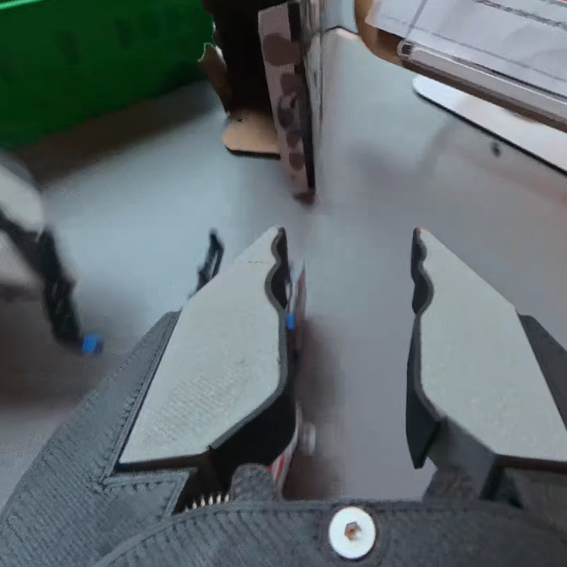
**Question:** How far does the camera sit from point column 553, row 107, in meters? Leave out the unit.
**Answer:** 0.248

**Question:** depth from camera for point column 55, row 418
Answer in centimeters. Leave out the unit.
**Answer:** 24.2

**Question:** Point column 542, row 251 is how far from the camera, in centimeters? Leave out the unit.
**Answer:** 26.8

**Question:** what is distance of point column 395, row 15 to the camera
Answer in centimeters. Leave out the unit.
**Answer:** 30.9

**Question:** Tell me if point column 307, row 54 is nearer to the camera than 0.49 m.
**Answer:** yes

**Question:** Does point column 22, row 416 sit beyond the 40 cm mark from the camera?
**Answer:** no

